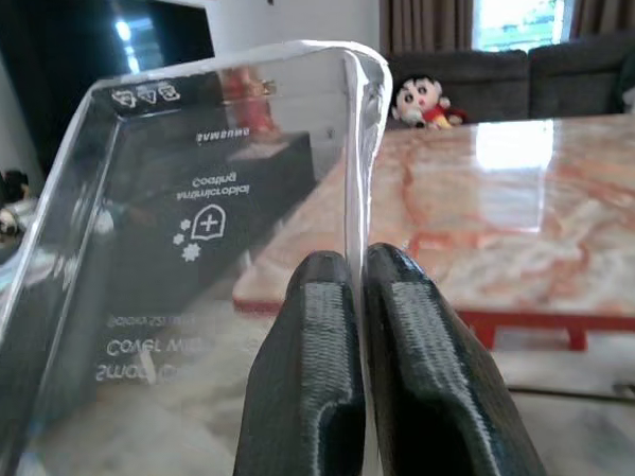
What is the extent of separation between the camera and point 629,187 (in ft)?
1.789

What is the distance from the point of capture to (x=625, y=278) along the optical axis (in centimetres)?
35.2

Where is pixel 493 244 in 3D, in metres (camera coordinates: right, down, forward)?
(0.178, 0.006, 0.435)

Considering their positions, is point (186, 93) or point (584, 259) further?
point (584, 259)

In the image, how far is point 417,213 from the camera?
0.543 meters

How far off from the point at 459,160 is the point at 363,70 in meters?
0.708

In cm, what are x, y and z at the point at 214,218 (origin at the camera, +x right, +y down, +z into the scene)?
(-3.1, -0.6, 13.4)

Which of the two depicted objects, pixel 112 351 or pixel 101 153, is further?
pixel 101 153

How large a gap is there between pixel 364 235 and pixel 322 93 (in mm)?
62

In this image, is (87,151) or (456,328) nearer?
(456,328)

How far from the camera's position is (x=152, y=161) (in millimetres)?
147

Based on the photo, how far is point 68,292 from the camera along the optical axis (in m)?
0.125

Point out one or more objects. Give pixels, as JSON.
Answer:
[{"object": "clear plastic package", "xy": [189, 232]}]

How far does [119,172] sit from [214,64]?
4.9cm

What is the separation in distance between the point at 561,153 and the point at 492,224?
411 mm

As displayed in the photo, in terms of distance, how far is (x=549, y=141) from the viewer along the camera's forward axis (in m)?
0.853

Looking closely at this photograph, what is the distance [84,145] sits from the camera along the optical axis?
140 millimetres

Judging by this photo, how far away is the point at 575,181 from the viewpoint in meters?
0.593
